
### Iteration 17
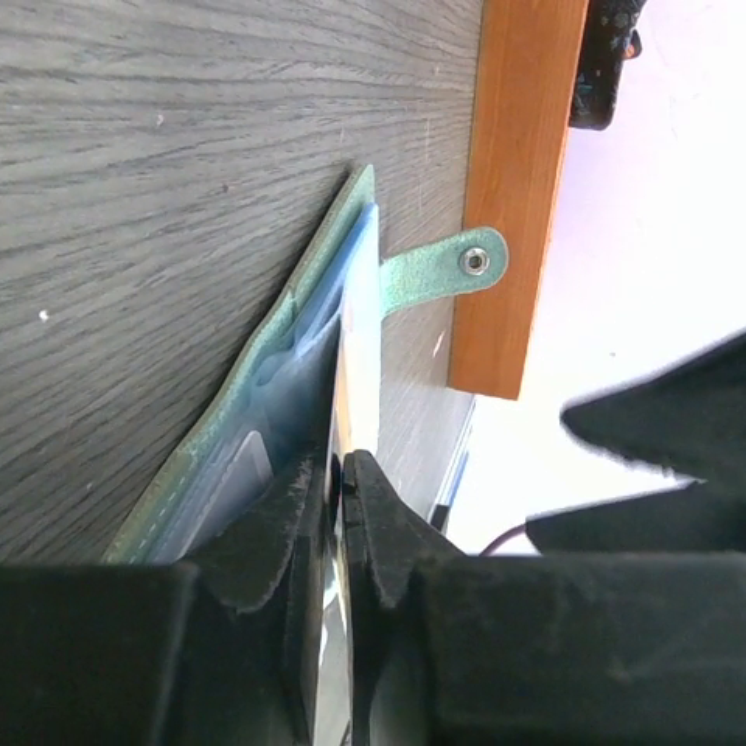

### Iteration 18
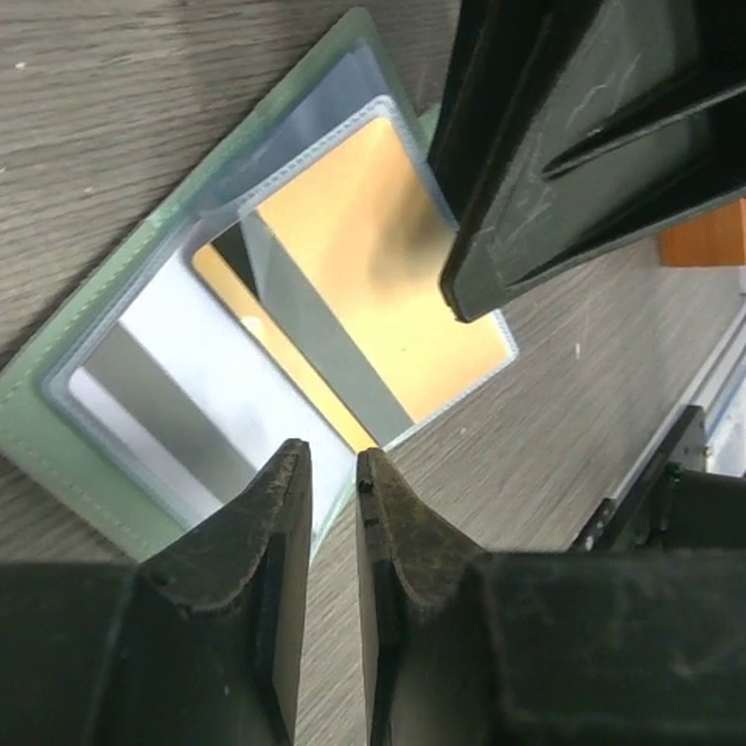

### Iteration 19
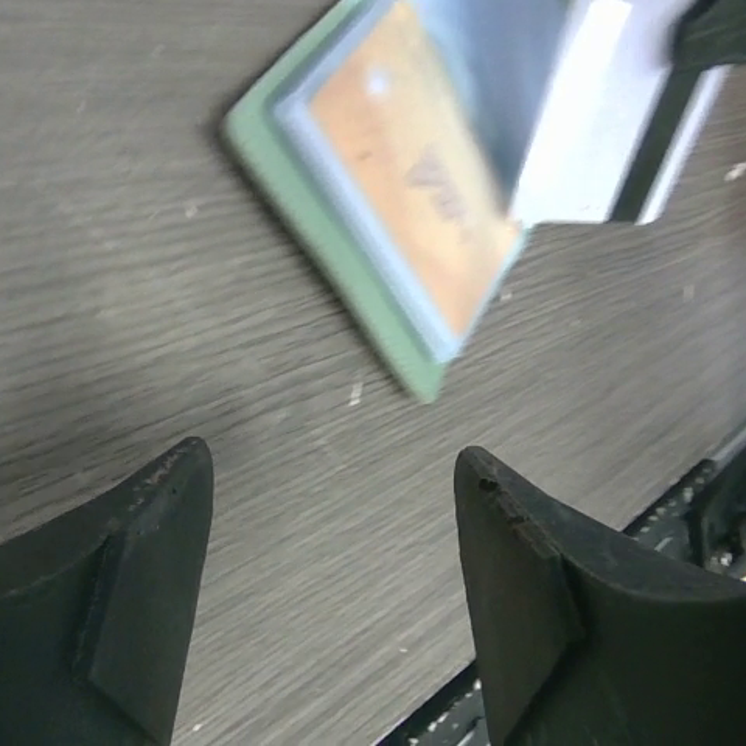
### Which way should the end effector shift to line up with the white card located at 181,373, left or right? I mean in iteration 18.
left


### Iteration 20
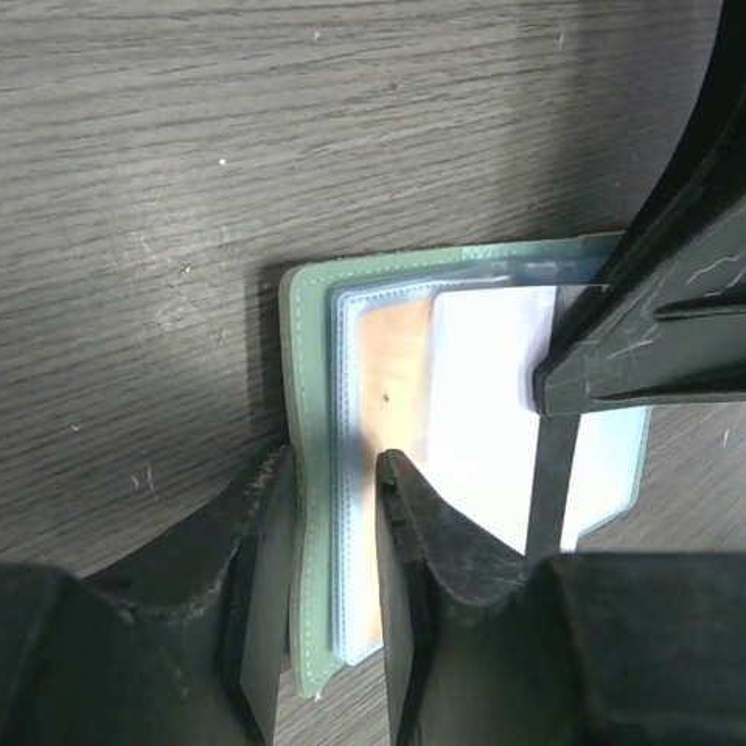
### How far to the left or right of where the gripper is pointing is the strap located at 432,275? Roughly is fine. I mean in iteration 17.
3 centimetres to the right

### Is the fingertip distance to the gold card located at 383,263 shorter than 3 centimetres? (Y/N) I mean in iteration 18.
N

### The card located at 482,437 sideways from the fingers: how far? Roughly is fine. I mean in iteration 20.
4 centimetres to the right

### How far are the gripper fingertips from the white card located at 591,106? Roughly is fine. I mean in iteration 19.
roughly 13 centimetres

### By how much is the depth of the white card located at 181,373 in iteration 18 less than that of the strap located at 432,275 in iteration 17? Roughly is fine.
6 centimetres

